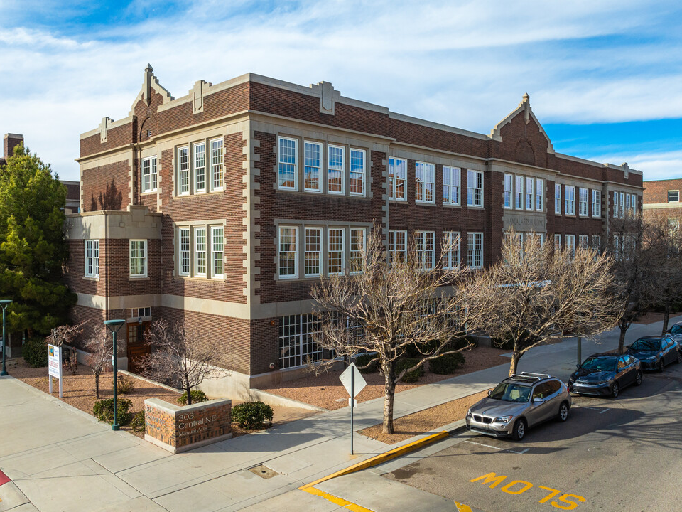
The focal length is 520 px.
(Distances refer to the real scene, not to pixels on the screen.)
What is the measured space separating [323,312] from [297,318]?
50.1 inches

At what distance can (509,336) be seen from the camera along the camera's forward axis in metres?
28.1

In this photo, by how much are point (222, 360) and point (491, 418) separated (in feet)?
38.0

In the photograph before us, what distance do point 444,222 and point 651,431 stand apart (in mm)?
17111

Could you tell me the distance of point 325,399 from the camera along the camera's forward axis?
19.8m

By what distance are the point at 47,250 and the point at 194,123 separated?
11390 mm

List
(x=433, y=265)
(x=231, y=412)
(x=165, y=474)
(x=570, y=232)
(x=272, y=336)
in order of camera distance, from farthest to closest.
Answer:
1. (x=570, y=232)
2. (x=433, y=265)
3. (x=272, y=336)
4. (x=231, y=412)
5. (x=165, y=474)

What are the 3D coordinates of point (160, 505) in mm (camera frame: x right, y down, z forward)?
(-3928, 5433, 11417)

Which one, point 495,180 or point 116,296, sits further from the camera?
point 495,180

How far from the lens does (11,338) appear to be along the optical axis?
97.8ft

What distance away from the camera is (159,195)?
26.6m

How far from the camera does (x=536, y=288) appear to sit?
20.6 meters

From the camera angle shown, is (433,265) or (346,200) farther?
(433,265)

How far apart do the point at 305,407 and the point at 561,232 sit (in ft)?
97.1

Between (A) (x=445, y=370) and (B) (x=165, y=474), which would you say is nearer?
(B) (x=165, y=474)

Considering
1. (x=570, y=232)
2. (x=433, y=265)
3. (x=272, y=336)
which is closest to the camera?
(x=272, y=336)

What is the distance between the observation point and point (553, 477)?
1262cm

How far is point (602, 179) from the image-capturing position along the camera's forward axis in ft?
149

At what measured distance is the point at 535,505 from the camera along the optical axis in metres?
11.2

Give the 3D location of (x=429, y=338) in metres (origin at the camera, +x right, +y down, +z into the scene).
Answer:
(2.72, 2.54, 15.96)

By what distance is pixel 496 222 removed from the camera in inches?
1328

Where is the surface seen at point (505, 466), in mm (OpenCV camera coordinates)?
(4271, 5450, 13471)

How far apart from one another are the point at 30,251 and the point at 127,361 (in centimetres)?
834
